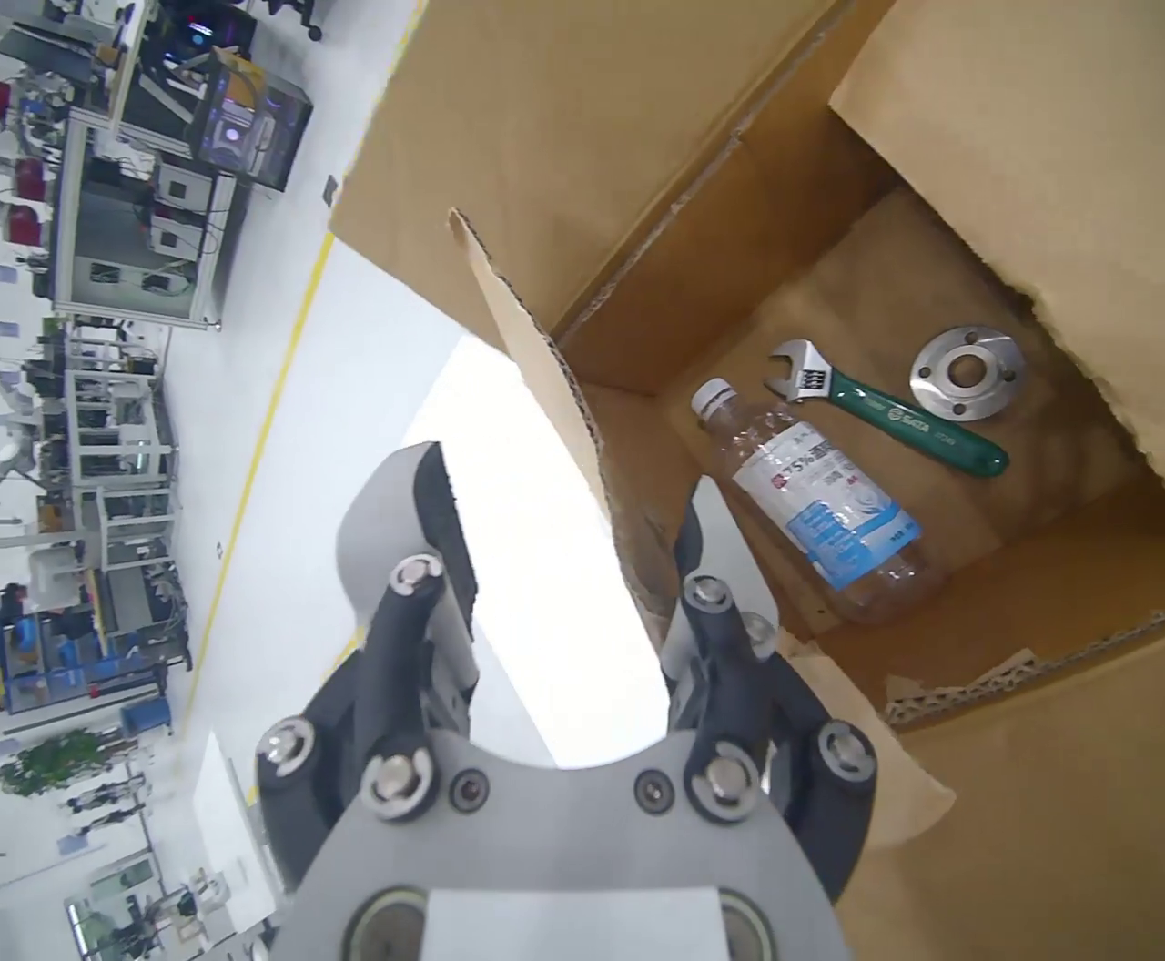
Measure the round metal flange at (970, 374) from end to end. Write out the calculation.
True size ≈ 5.6 cm
Edges: (919, 353), (1015, 393)
Size in the image = √((1015 − 919)² + (393 − 353)²) = 104 px
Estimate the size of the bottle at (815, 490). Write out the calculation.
True size ≈ 15.7 cm
Edges: (747, 403), (907, 606)
Size in the image = √((907 − 747)² + (606 − 403)²) = 258 px
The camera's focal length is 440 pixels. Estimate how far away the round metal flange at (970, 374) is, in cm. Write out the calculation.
Depth = focal length × true size ÷ size in the image = 440 × 5.6 ÷ 104 = 23.7 cm
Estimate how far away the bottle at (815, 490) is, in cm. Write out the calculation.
Depth = focal length × true size ÷ size in the image = 440 × 15.7 ÷ 258 = 26.8 cm
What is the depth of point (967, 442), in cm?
25.1
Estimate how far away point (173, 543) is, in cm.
411.8
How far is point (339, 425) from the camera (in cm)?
194.2
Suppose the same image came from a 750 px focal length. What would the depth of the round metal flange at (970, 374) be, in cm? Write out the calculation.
Depth = focal length × true size ÷ size in the image = 750 × 5.6 ÷ 104 = 40.4 cm
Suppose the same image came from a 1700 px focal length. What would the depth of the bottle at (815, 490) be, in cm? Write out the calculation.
Depth = focal length × true size ÷ size in the image = 1700 × 15.7 ÷ 258 = 103.4 cm
